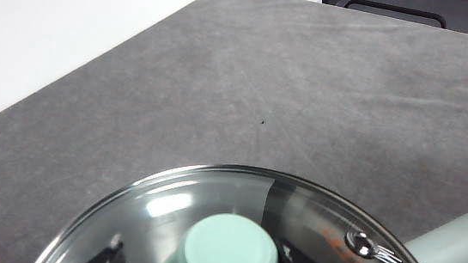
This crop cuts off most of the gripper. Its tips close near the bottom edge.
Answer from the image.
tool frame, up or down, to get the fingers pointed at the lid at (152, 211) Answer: down
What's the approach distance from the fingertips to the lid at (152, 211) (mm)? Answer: 65 millimetres
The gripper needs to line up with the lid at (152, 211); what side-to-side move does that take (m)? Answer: left 0.024 metres
